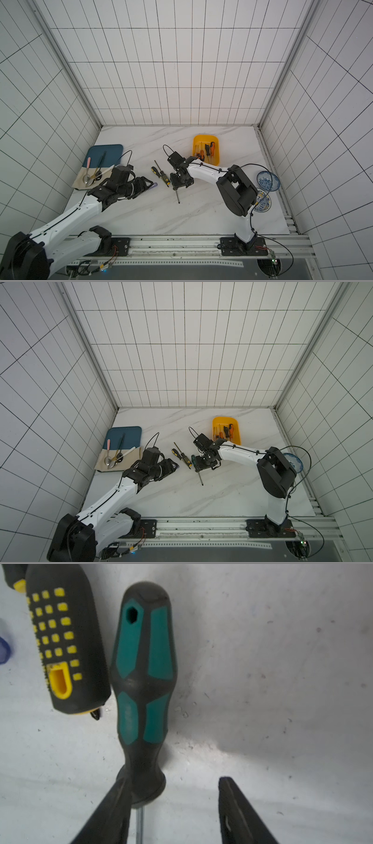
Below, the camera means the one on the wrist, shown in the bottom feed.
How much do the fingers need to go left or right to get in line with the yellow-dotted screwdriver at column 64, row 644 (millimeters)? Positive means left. +48
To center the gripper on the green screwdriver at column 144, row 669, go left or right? left
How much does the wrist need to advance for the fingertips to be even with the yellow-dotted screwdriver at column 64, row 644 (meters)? 0.018
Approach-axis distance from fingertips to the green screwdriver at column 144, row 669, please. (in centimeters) 0.8
